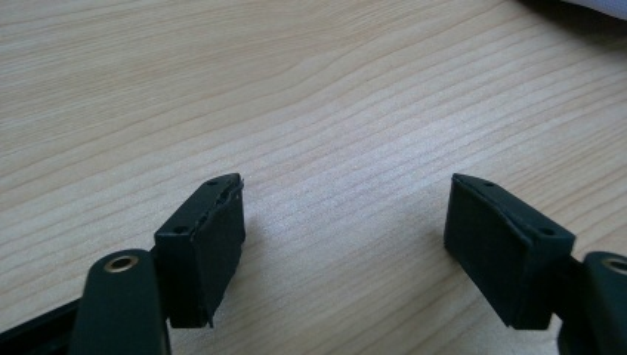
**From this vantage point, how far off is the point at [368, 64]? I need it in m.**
0.149 m.

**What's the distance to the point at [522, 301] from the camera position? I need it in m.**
0.064 m.

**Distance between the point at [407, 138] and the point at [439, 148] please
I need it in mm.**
13 mm.

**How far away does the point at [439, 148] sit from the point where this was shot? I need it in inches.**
4.9 in.

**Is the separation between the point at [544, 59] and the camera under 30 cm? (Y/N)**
Y.

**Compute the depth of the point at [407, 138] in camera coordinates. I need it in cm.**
12.8 cm.

